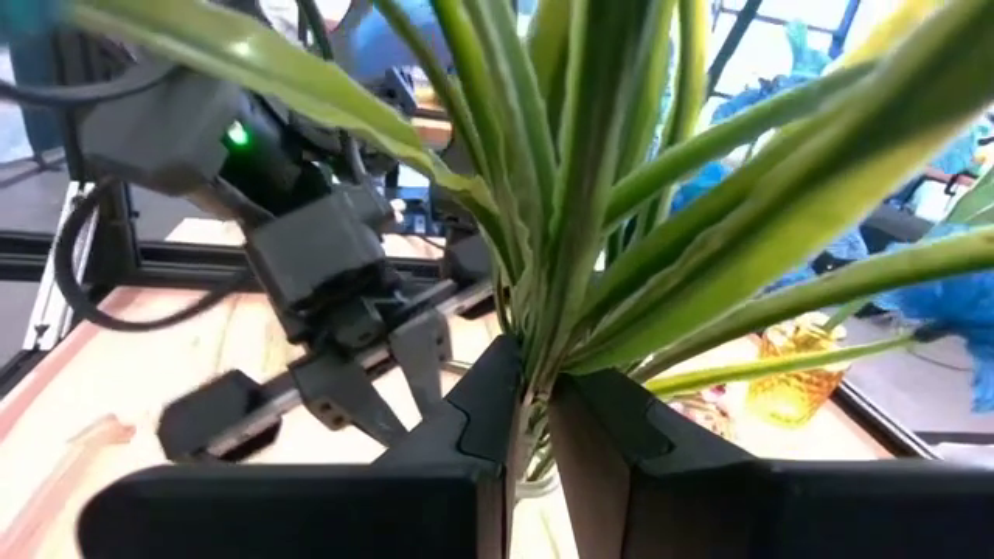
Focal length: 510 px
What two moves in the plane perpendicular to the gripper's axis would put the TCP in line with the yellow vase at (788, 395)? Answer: Right by 26.1 cm / down by 21.0 cm
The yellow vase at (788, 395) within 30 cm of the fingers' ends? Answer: No
